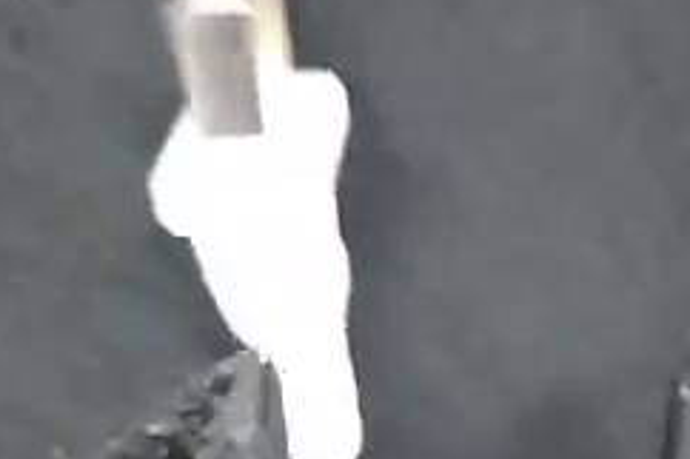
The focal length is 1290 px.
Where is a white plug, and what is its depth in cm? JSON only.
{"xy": [252, 158], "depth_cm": 11.6}
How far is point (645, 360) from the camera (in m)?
0.146
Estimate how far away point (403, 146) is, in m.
0.131
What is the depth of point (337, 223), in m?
0.132
